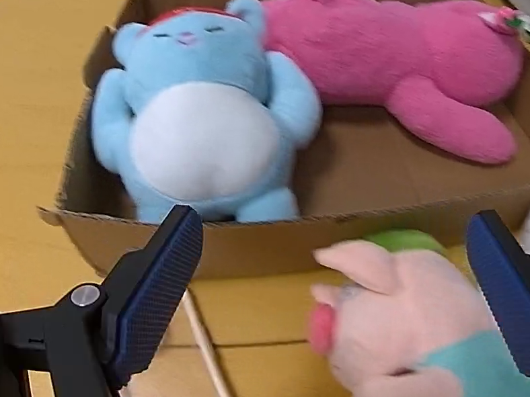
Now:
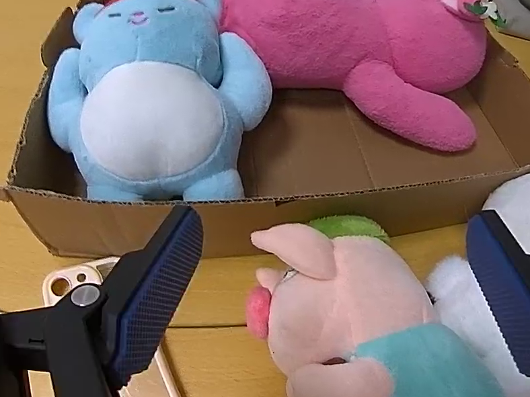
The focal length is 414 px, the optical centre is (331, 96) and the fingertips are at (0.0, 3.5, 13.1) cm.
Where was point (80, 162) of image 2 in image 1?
[130, 185]
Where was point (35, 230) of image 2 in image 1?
[84, 254]
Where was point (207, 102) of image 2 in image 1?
[260, 122]
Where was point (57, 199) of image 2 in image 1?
[111, 223]
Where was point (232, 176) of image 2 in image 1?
[286, 195]
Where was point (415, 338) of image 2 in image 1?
[481, 346]
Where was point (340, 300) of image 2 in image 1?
[406, 313]
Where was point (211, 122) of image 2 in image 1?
[265, 142]
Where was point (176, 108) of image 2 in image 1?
[230, 129]
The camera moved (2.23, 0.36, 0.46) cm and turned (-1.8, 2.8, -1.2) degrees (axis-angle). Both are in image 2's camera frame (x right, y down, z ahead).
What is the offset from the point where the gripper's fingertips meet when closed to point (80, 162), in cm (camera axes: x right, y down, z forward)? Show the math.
In image 1: (130, 185)
Lens distortion: too large to triangulate
Depth ≈ 24.2 cm
Right of the camera ≈ -17.1 cm
Down from the camera ≈ 4.5 cm
From the fingertips = (right, down, depth) - fingertips = (-17.1, 4.5, 24.2) - (0.0, 3.5, 13.1) = (-17.1, 1.0, 11.1) cm
Between the fingers? no
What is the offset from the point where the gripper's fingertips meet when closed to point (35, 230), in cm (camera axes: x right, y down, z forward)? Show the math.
In image 1: (84, 254)
Lens distortion: too large to triangulate
Depth ≈ 21.6 cm
Right of the camera ≈ -20.0 cm
Down from the camera ≈ 9.1 cm
From the fingertips = (right, down, depth) - fingertips = (-20.0, 9.1, 21.6) - (0.0, 3.5, 13.1) = (-20.0, 5.6, 8.5) cm
Between the fingers? no
